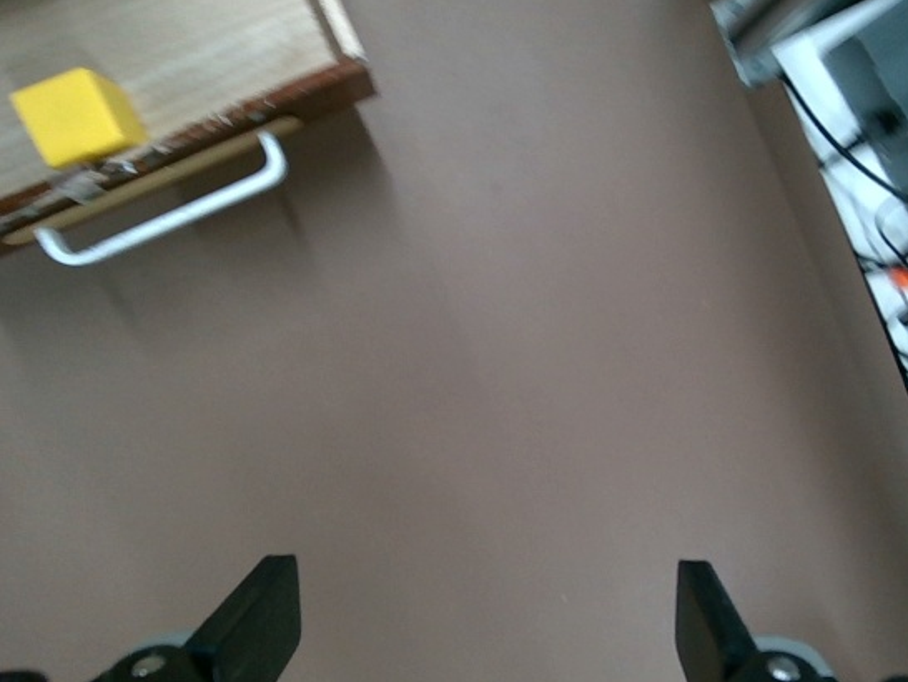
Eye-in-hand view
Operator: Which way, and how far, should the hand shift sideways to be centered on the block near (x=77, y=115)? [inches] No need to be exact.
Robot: left 11 in
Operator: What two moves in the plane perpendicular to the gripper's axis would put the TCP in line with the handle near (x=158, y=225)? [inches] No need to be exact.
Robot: left 10 in; up 4 in
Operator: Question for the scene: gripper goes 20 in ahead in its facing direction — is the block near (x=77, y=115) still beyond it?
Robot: no
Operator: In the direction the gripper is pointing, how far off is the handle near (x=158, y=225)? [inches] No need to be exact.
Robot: 11 in
